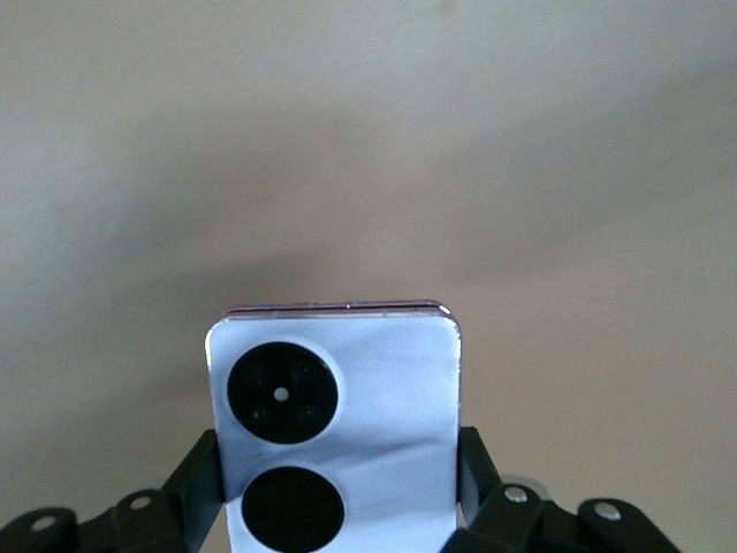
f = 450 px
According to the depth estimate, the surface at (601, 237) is 29.5 centimeters from the camera.
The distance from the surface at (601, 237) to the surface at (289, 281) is 20.8 centimeters.
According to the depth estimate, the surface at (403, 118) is 25.4 centimeters from the camera.
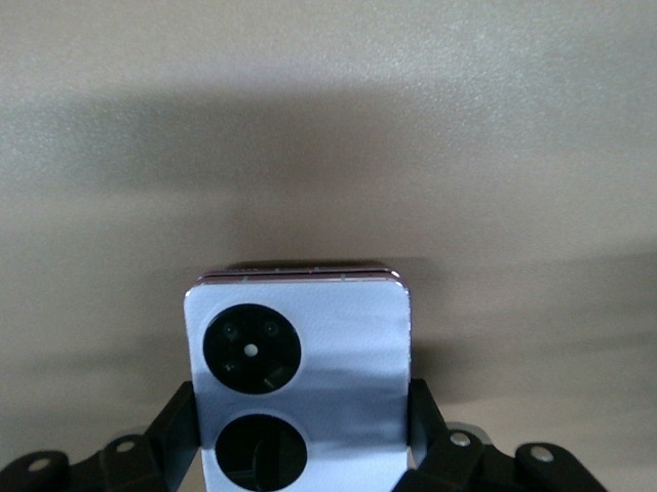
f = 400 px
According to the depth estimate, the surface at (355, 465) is 13.4 centimeters from the camera.
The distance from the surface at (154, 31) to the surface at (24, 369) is 13.6 centimeters.
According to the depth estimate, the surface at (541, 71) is 11.5 centimeters from the camera.
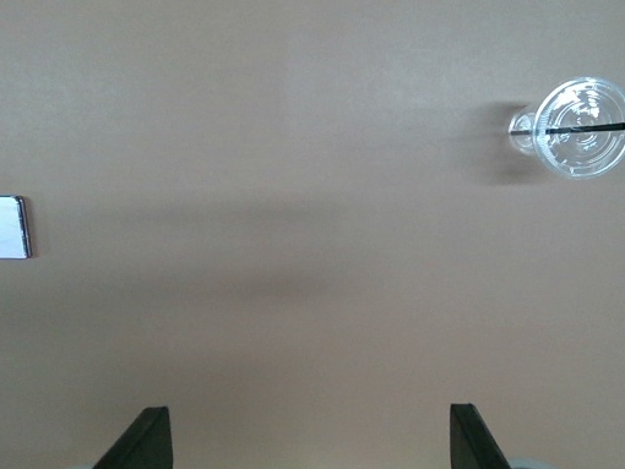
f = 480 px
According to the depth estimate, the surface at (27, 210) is 66.5 centimeters from the camera.
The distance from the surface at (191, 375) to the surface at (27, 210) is 31.9 centimeters.
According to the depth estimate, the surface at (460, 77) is 57.4 centimeters from the camera.
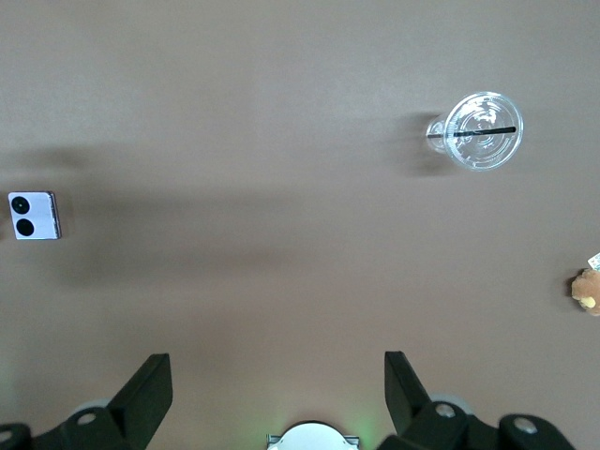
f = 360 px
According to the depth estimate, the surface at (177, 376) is 70.7 centimeters from the camera.
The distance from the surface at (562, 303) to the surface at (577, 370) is 14.3 centimeters.
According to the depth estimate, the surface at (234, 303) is 66.7 centimeters from the camera.
